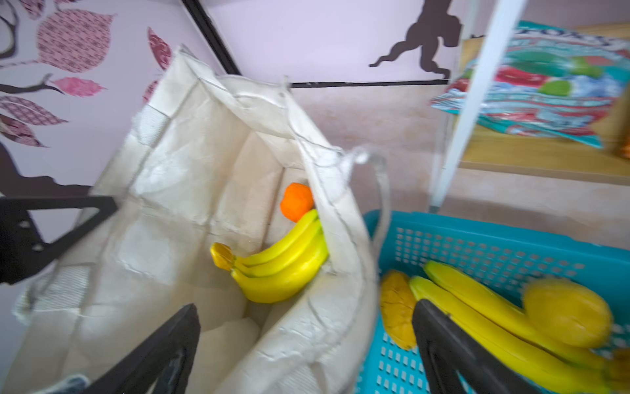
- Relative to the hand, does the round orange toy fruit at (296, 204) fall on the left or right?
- Left
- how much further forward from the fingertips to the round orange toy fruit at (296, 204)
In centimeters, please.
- Roughly 27.7cm
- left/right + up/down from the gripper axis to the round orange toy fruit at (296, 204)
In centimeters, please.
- Left 1.3cm, down 11.5cm
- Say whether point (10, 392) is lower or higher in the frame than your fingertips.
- Lower
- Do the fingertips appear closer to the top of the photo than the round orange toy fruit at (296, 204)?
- No
